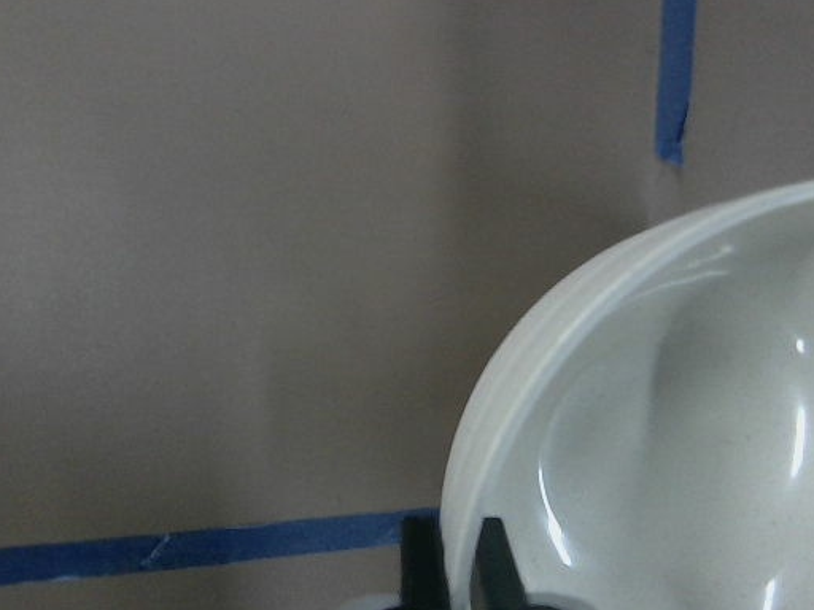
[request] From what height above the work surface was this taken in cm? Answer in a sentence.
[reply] The camera is at 18.6cm.
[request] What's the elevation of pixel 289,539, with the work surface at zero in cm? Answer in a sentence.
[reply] It's 0.0cm up.
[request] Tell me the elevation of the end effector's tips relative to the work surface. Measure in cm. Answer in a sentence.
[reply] I'd estimate 4.2cm.
